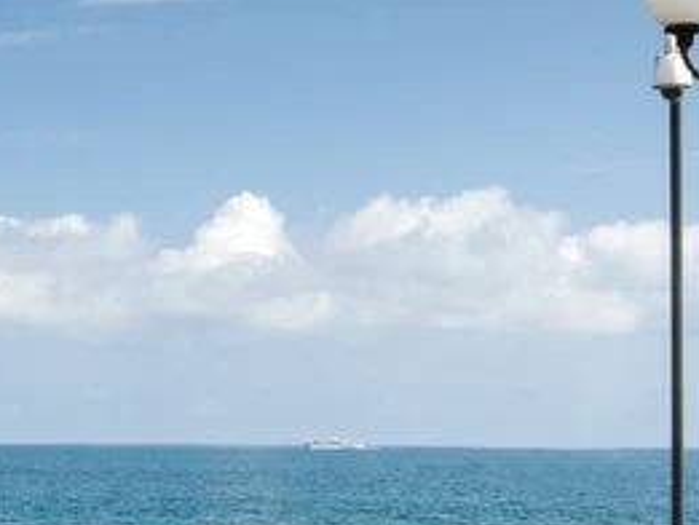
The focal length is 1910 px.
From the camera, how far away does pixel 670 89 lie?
54.6 ft

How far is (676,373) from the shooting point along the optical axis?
1748 cm

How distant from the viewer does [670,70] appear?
16583 millimetres

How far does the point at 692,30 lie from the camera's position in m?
13.7

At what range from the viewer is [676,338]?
56.8 ft
